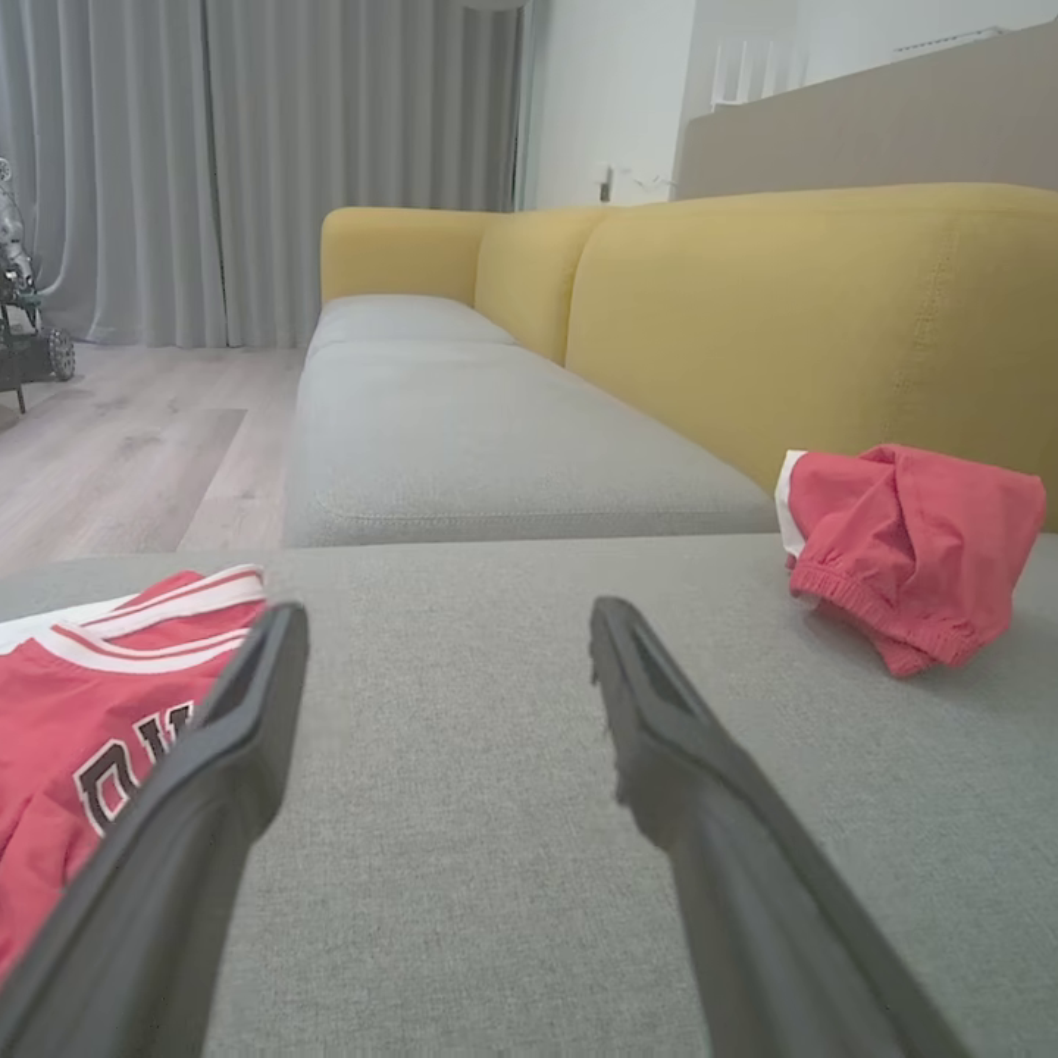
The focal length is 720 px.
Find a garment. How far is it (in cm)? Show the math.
Position in the image: (910, 523)
Endpoints: (876, 648), (922, 449)
Size in pixels = √((922 - 876)² + (648 - 449)²) = 204 px
Physical size ≈ 12.0 cm
Depth = focal length × physical size / size in pixels = 720 × 12.0 / 204 = 42.4 cm
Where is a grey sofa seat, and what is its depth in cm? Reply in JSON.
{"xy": [460, 445], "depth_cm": 86.1}
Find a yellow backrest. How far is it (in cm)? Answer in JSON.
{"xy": [832, 321], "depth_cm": 78.1}
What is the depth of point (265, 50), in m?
3.152
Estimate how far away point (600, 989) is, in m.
0.240
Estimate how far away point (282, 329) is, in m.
3.595
